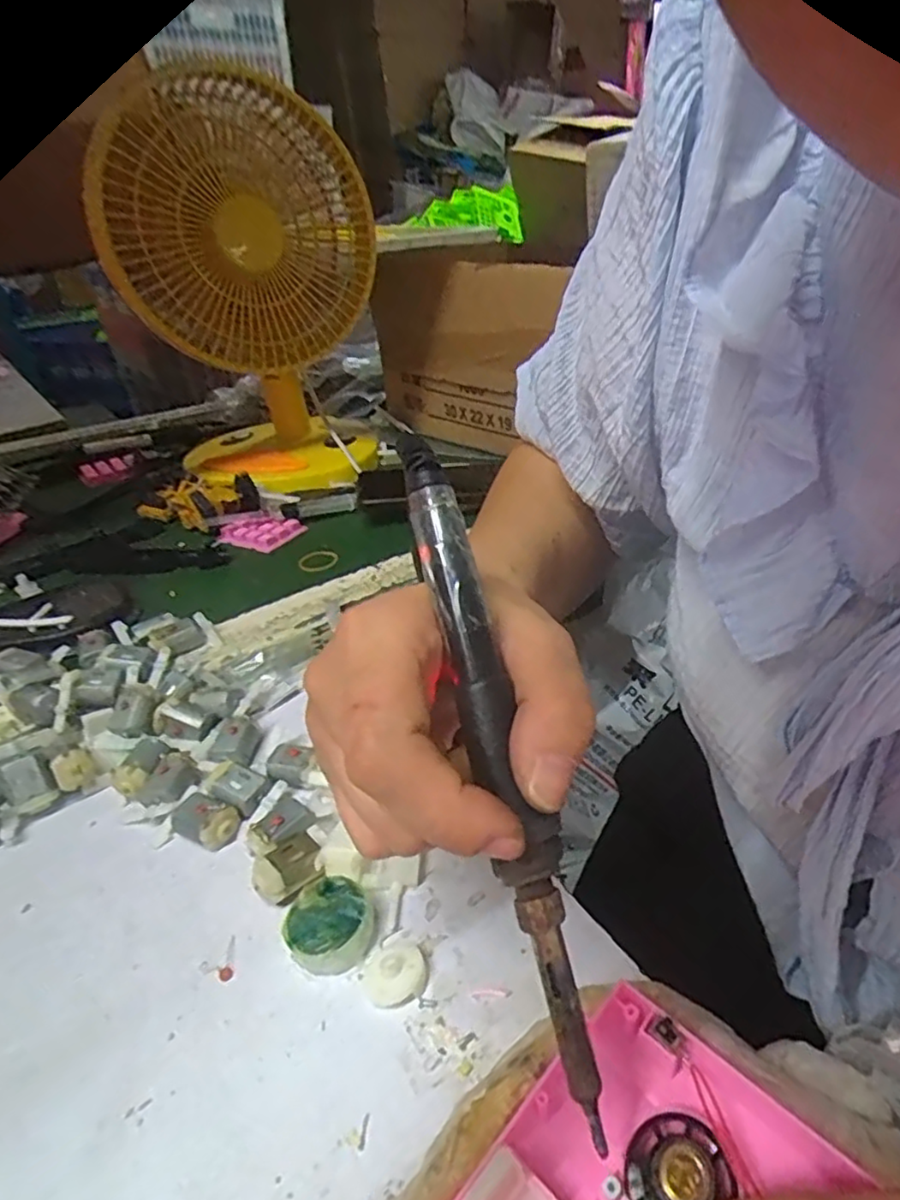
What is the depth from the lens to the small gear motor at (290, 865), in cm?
28.0
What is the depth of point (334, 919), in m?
0.253
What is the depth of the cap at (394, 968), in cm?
25.0
